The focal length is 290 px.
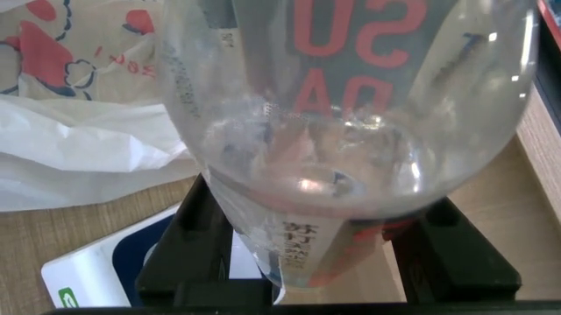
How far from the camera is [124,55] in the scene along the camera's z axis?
24.5 centimetres

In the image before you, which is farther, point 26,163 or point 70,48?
point 70,48

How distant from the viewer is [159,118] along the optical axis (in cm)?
19.8

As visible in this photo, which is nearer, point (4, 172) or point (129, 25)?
point (4, 172)

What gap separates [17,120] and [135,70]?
0.136 meters

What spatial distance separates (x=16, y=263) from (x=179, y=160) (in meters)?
0.103

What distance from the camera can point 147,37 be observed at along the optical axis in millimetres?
266

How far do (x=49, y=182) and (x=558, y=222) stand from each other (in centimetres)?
39.5

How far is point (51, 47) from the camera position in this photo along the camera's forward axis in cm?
19.9

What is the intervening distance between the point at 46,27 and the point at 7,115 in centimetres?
11.3

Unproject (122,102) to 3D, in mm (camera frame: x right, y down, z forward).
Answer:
(-127, -42, 229)

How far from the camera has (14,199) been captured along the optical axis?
145mm

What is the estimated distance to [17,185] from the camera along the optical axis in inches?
5.59

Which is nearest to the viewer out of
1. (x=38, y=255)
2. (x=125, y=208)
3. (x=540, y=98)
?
(x=38, y=255)

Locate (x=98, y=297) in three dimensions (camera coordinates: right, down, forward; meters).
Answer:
(-0.094, 0.074, 0.147)

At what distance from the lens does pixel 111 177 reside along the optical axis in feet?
0.595

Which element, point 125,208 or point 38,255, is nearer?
point 38,255

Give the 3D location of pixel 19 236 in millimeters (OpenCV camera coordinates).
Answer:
(-145, 46, 157)

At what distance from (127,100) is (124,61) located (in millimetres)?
37

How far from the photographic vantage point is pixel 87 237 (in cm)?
17.8

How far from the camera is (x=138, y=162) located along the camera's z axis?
0.556ft

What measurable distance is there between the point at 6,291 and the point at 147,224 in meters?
0.076

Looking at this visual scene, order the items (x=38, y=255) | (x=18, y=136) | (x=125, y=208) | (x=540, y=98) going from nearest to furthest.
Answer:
(x=18, y=136), (x=38, y=255), (x=125, y=208), (x=540, y=98)
